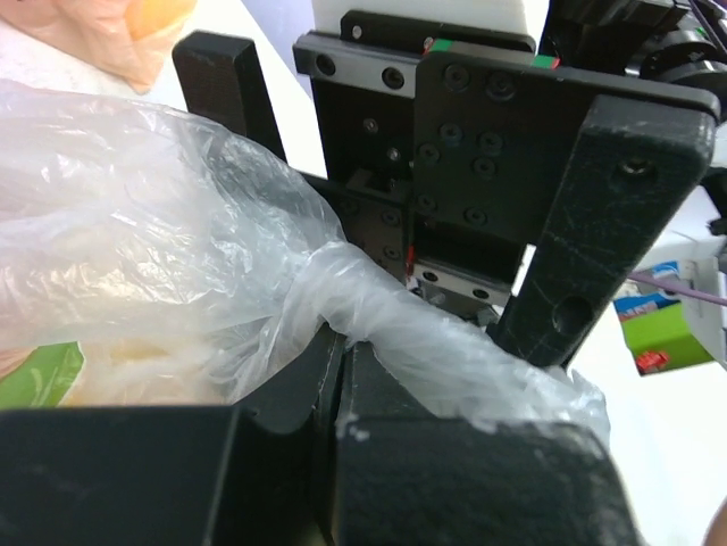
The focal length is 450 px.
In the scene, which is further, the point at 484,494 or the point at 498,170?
the point at 498,170

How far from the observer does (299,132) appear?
0.55m

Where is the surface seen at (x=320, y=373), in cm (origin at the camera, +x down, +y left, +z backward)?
(2.0, 0.9, -9.5)

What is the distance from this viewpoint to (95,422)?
3.3 cm

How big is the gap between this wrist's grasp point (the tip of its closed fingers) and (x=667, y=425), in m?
2.66

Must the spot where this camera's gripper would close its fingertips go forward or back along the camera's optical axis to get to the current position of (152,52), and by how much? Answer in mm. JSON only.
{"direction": "forward", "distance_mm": 195}

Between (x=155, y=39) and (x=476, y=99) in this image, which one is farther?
(x=155, y=39)

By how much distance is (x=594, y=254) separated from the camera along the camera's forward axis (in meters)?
0.10

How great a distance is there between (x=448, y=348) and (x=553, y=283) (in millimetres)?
33

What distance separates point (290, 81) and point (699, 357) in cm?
272.9

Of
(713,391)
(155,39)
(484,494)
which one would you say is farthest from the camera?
(713,391)

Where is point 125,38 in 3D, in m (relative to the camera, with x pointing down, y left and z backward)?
(-0.168, 0.166, -0.310)

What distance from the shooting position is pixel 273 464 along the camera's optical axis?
0.05 metres

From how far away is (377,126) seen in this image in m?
0.13

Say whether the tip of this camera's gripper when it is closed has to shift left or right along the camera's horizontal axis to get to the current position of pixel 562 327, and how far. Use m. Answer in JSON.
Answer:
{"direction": "right", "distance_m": 0.056}

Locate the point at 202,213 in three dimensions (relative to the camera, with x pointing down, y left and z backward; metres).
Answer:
(-0.021, 0.051, -0.144)

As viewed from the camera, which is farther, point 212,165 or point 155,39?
point 155,39

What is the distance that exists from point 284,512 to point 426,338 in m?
0.07

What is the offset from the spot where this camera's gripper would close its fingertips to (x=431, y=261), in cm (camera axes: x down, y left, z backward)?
(-2.3, -2.9, -0.4)

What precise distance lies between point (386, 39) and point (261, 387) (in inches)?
3.49

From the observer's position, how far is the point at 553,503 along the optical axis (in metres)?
0.03

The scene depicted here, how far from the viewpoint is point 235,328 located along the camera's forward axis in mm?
141

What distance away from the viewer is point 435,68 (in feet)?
0.32

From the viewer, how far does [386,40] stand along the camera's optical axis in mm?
112

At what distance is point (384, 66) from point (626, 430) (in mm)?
2684

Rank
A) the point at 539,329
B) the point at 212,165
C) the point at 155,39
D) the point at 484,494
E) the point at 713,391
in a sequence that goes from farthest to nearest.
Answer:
the point at 713,391 → the point at 155,39 → the point at 212,165 → the point at 539,329 → the point at 484,494
